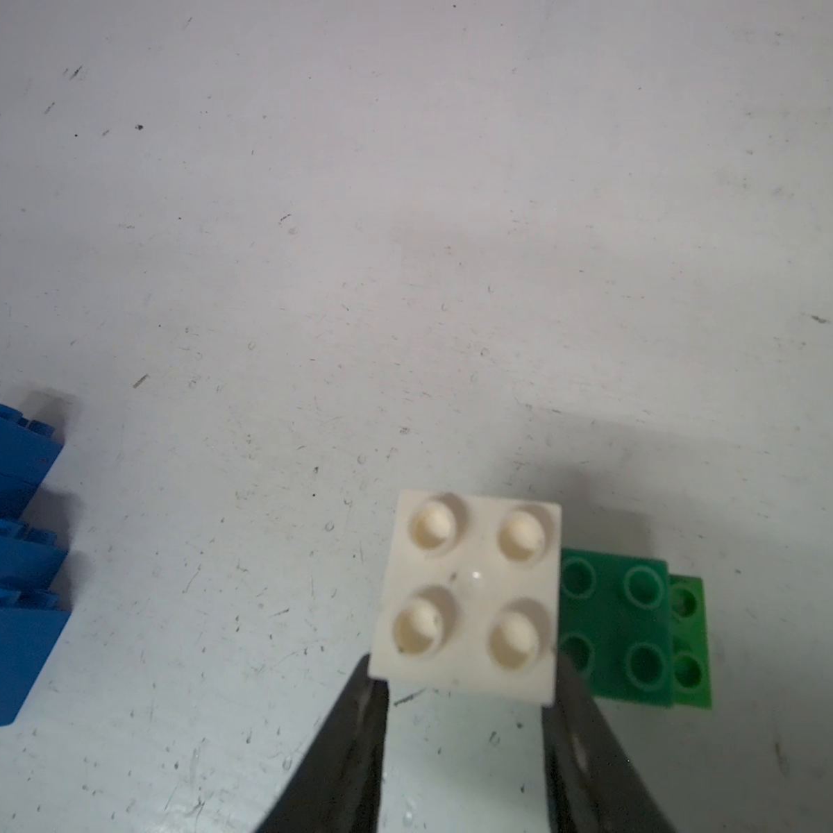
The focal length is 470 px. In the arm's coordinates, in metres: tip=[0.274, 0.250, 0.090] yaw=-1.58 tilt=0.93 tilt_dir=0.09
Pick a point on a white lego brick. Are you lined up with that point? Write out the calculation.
White lego brick: at (465, 626)
Spot straight below the gripper: (467, 678)
Offset right in the image ≈ 0.002 m
Offset up in the image ≈ 0.008 m
Image right, in the arm's axes = (cos(yaw), sin(yaw)) = (cos(-1.58), sin(-1.58)) = (-0.009, -1.000)
Image up, in the arm's axes = (-sin(yaw), cos(yaw)) = (1.000, -0.009)
Move = offset right * image right + offset up * image up = 0.002 * (-0.009, -1.000) + 0.008 * (1.000, -0.009) = (0.008, -0.002) m
Target = tip + move = (0.274, 0.250) + (0.008, -0.002) = (0.282, 0.248) m
Length of the move = sqrt(0.008^2 + (-0.002)^2) = 0.008 m
Lined up (within 0.02 m)? 0.008 < 0.02, so yes
